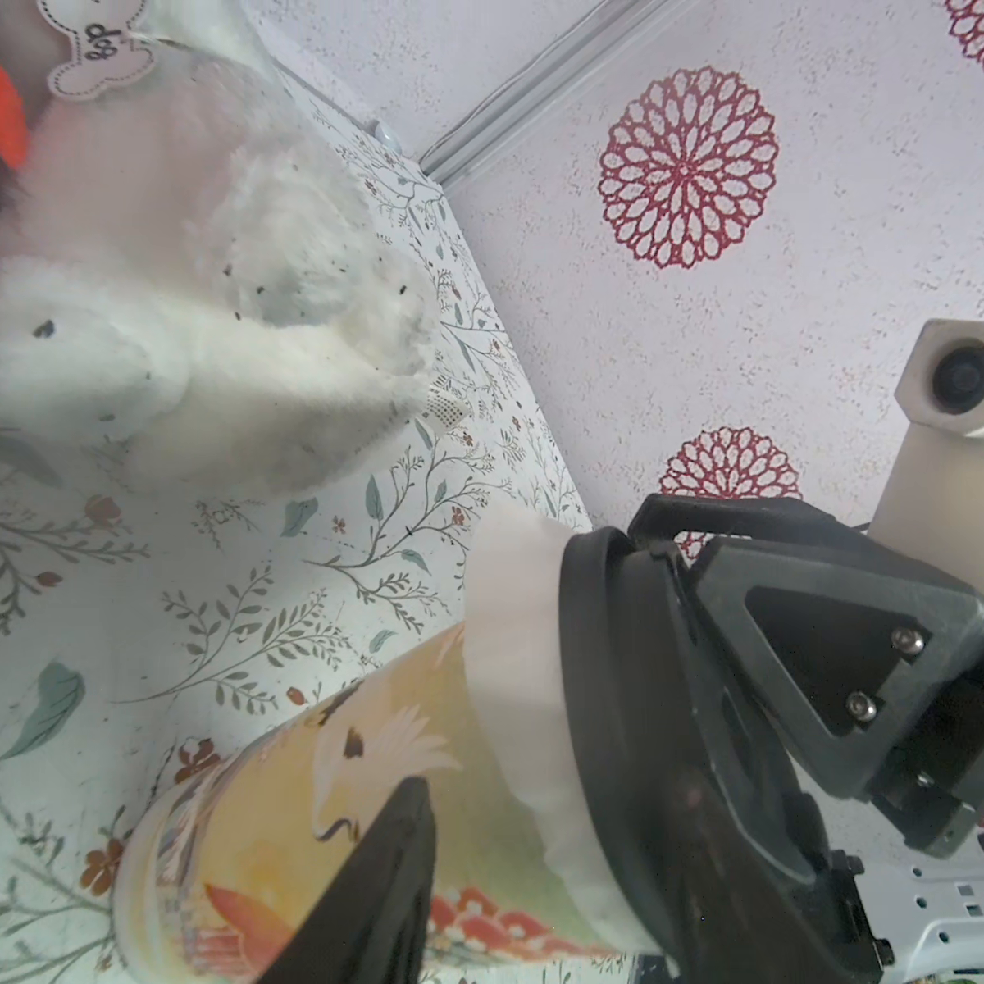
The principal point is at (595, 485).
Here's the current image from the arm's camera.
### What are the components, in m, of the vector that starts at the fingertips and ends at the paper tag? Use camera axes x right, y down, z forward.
-0.151, -0.187, 0.092

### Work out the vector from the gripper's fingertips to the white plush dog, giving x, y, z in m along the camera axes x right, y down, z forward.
-0.114, -0.100, 0.076

